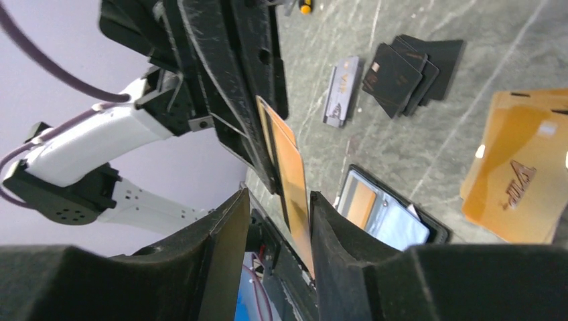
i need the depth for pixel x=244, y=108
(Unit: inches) 6.6 inches
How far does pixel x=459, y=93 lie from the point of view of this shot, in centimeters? 24.9 centimeters
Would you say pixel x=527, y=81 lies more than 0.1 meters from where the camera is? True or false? True
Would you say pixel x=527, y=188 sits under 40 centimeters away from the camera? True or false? True
